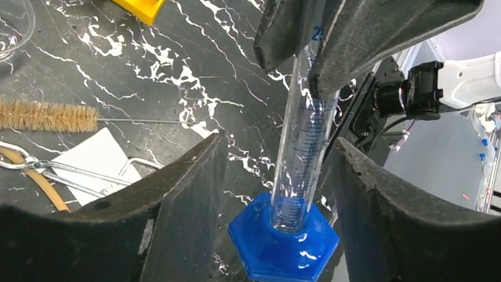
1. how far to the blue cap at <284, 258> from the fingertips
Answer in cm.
About 5.9 cm
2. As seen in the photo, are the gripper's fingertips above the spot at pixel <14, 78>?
No
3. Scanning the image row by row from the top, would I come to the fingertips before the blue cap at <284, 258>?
Yes
